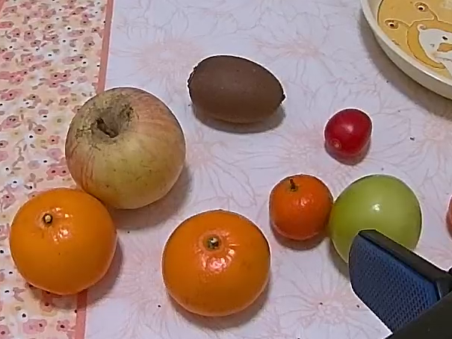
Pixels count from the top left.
depth order the kiwi located at (237, 87) vs the apple located at (125, 147) - farther ... the kiwi
estimated width of the kiwi located at (237, 87) ... 0.066 m
